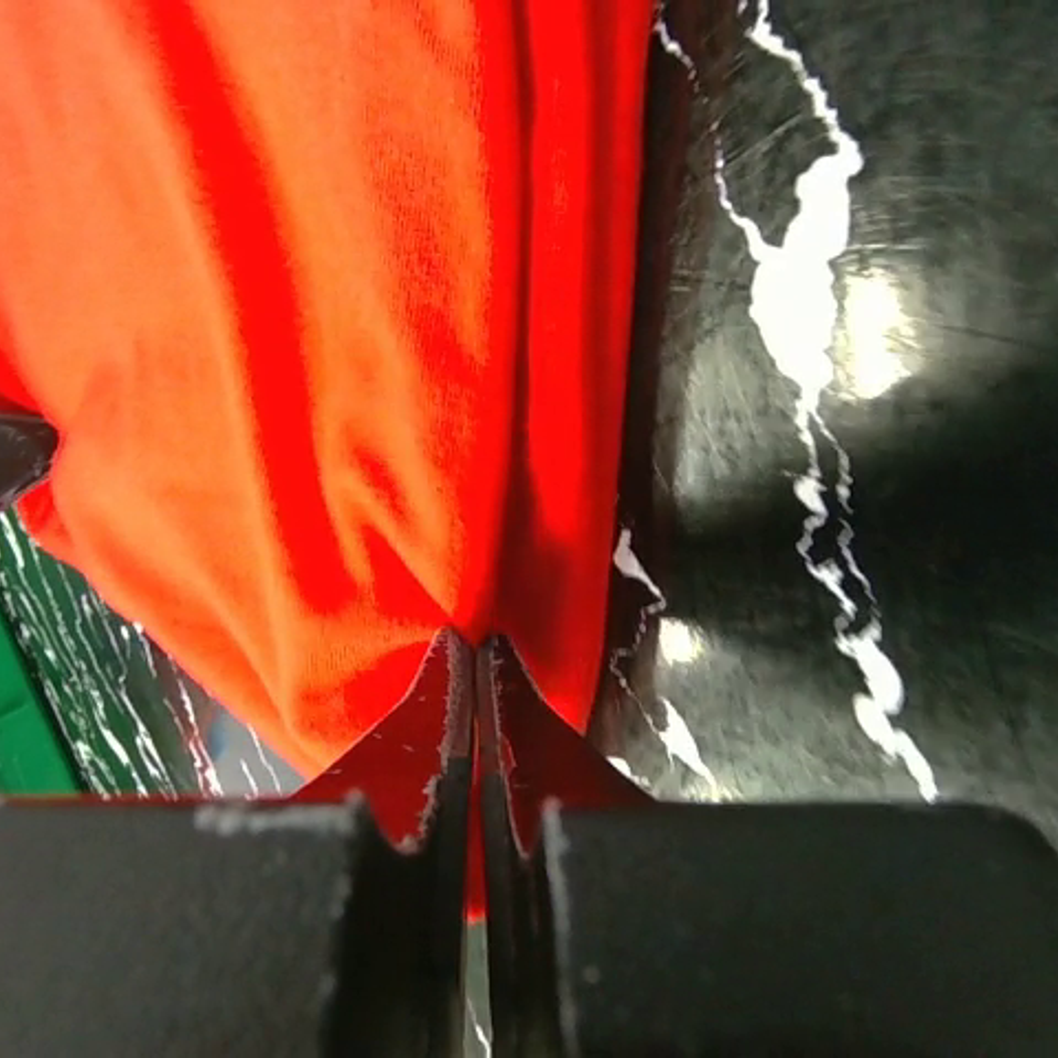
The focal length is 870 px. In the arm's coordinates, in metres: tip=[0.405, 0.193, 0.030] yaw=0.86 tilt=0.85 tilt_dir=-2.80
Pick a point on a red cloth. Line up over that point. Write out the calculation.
Red cloth: at (296, 254)
Where the gripper would land: (548, 607)
Error right in the image ≈ -0.047 m
Error up in the image ≈ 0.061 m
Image right, in the arm's axes = (cos(yaw), sin(yaw)) = (cos(0.86), sin(0.86)) = (0.652, 0.758)
Image up, in the arm's axes = (-sin(yaw), cos(yaw)) = (-0.758, 0.652)
Move = error right × image right + error up × image up = -0.047 × (0.652, 0.758) + 0.061 × (-0.758, 0.652) = (-0.077, 0.004) m
Goal = tip + move = (0.405, 0.193) + (-0.077, 0.004) = (0.328, 0.197) m
Distance to move = √((-0.077)² + 0.004²) = 0.077 m
Lined up to begin with (within 0.02 m)? 0.077 ≥ 0.02, so no
